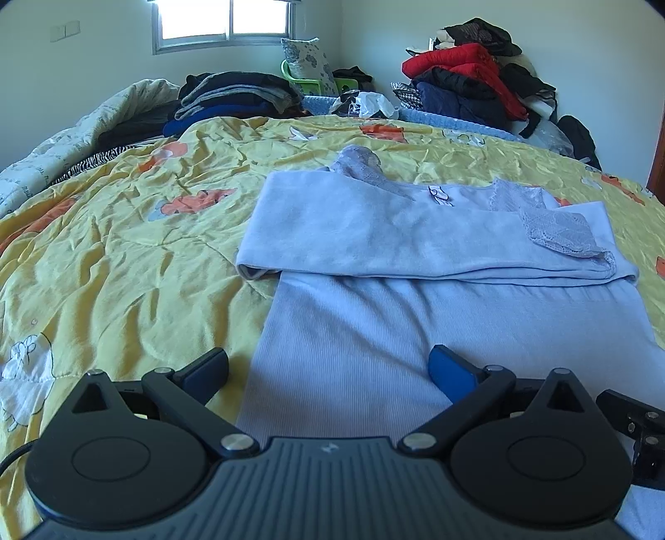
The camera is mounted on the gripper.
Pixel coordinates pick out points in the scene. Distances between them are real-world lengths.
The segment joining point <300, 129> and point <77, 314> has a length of 50 cm.
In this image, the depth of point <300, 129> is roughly 54 cm.
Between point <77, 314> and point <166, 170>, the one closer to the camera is point <77, 314>.
